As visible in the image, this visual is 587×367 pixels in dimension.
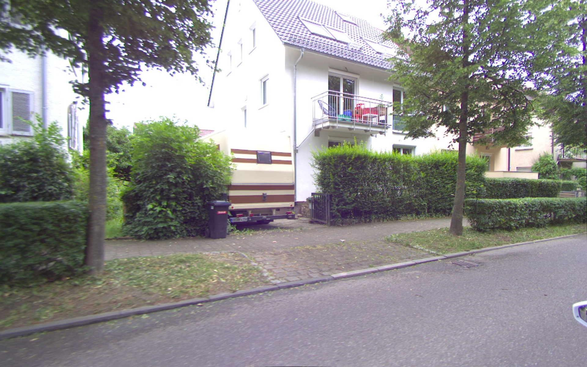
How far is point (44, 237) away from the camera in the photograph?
3695mm

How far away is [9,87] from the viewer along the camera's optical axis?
814 cm

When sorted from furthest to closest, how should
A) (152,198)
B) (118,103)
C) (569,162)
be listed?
1. (569,162)
2. (152,198)
3. (118,103)

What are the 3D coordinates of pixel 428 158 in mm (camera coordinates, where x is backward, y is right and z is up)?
(-12474, 5503, 1073)

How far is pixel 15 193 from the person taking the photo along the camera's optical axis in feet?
19.6

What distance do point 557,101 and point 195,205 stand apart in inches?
611

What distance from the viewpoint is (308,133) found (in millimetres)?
12887

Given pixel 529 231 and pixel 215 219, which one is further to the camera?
pixel 529 231

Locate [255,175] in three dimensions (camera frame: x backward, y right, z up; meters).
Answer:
(-9.12, -1.22, 0.31)

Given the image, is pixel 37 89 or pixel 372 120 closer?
pixel 37 89

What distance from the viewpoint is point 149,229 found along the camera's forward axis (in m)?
7.20

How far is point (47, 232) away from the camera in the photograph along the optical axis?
3708 mm

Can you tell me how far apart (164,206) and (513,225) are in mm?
10533

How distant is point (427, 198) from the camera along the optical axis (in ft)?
41.3

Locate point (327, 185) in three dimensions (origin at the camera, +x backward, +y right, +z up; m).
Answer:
(-10.06, 1.06, 0.01)

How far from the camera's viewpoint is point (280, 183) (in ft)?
31.4

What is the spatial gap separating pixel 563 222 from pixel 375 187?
7010 mm

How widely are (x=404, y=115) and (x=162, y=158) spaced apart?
6356 millimetres

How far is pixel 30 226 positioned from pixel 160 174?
3.92 metres

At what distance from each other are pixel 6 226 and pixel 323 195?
821cm

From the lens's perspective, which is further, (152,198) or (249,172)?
(249,172)

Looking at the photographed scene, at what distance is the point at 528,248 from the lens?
7165 mm

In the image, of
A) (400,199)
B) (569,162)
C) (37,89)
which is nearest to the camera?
(37,89)
